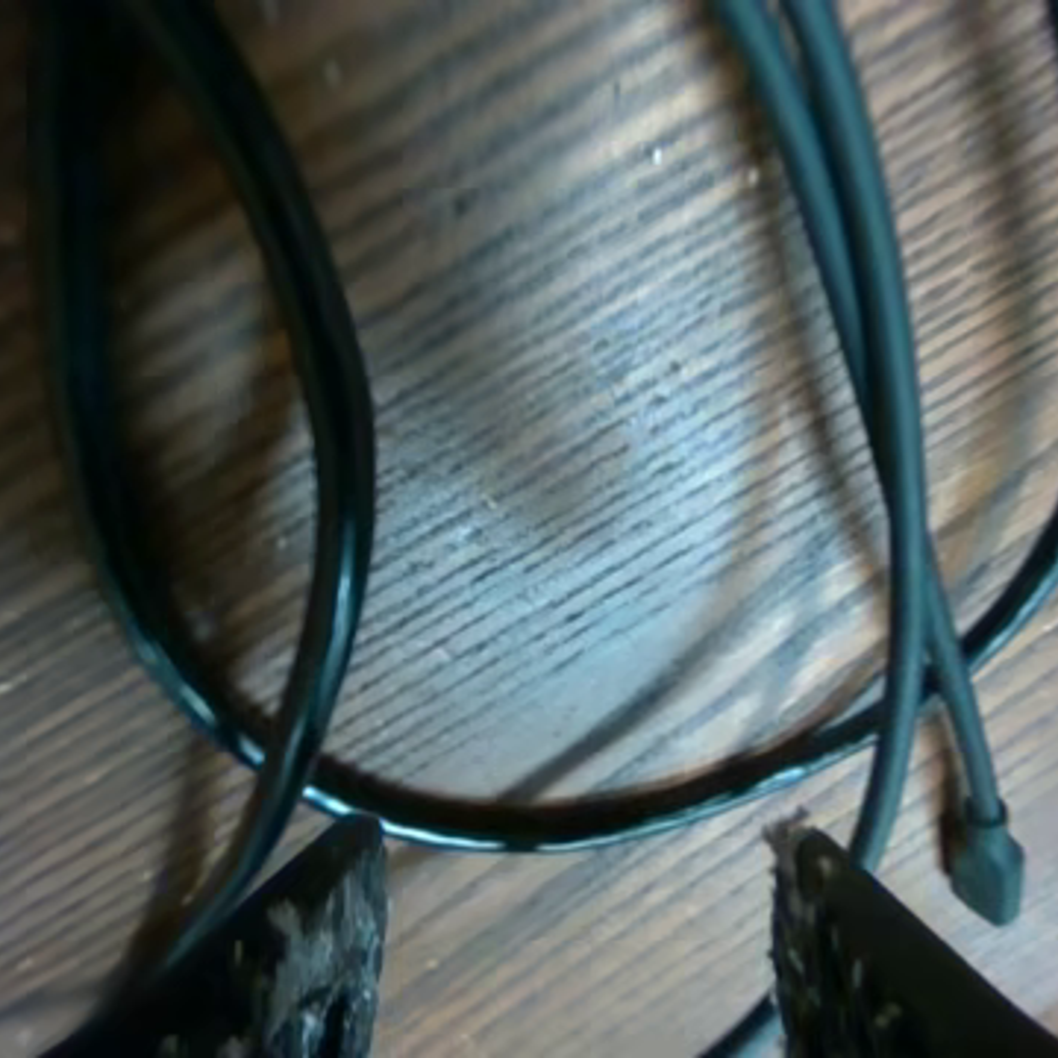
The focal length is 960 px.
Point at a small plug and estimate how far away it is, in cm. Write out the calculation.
Pixel: (985, 853)
Edge pixels: (946, 859), (1022, 866)
Size in pixels = sqrt((1022 - 946)^2 + (866 - 859)^2) = 76 px
Physical size ≈ 1.3 cm
Depth = focal length * physical size / size in pixels = 960 * 1.3 / 76 = 16.4 cm
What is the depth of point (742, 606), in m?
0.125
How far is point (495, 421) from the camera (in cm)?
9.9
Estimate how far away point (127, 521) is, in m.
0.092
